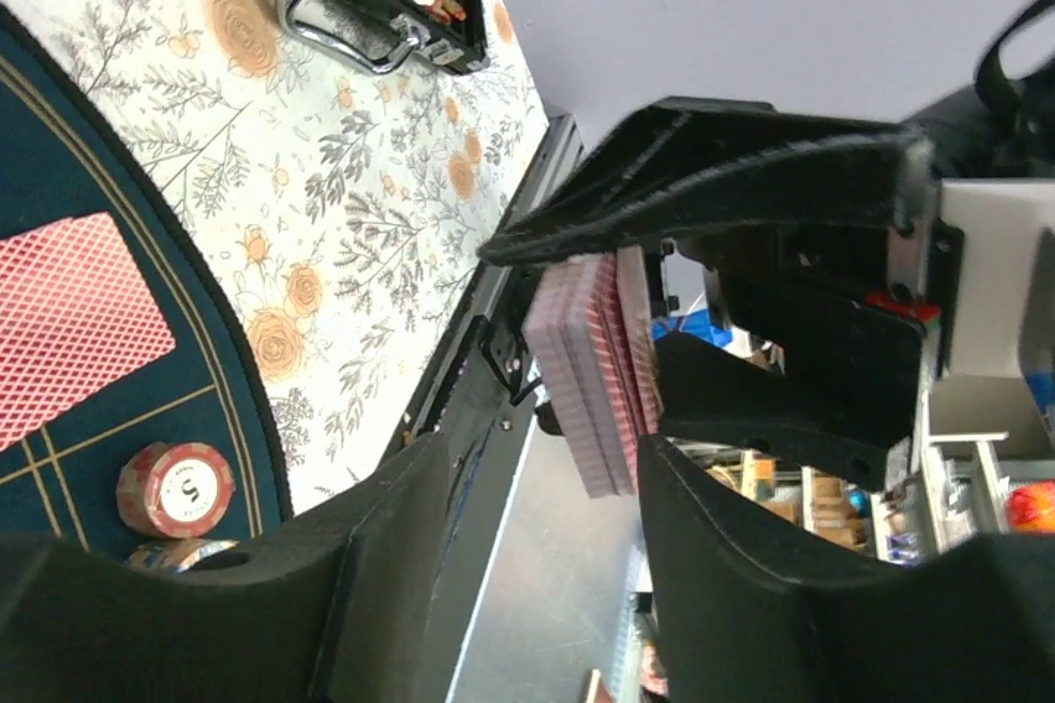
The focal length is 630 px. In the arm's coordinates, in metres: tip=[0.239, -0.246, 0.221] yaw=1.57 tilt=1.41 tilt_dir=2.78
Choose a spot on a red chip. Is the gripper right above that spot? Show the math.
Red chip: pixel (173, 491)
Going straight down, the gripper lands at: (46, 476)
Gap right in the picture ≈ 0.039 m
Gap up in the picture ≈ -0.003 m
Picture right, in the arm's axes = (cos(yaw), sin(yaw)) = (cos(1.57), sin(1.57)) = (0.001, 1.000)
Picture up, in the arm's axes = (-sin(yaw), cos(yaw)) = (-1.000, 0.001)
Move = gap right × picture right + gap up × picture up = 0.039 × (0.001, 1.000) + (-0.003) × (-1.000, 0.001) = (0.003, 0.039) m
New position = tip + move = (0.239, -0.246) + (0.003, 0.039) = (0.242, -0.207) m
Distance to move = √(0.003² + 0.039²) = 0.039 m
Lined up (within 0.02 m)? 0.039 ≥ 0.02, so no
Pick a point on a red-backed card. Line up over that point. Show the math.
Red-backed card: pixel (47, 325)
Going straight down, the gripper lands at: (46, 476)
Gap right in the picture ≈ -0.013 m
Gap up in the picture ≈ 0.055 m
Picture right, in the arm's axes = (cos(yaw), sin(yaw)) = (cos(1.57), sin(1.57)) = (0.001, 1.000)
Picture up, in the arm's axes = (-sin(yaw), cos(yaw)) = (-1.000, 0.001)
Move = gap right × picture right + gap up × picture up = -0.013 × (0.001, 1.000) + 0.055 × (-1.000, 0.001) = (-0.055, -0.013) m
New position = tip + move = (0.239, -0.246) + (-0.055, -0.013) = (0.184, -0.259) m
Distance to move = √((-0.055)² + (-0.013)²) = 0.057 m
Lined up before moving (within 0.02 m)? 0.057 ≥ 0.02, so no
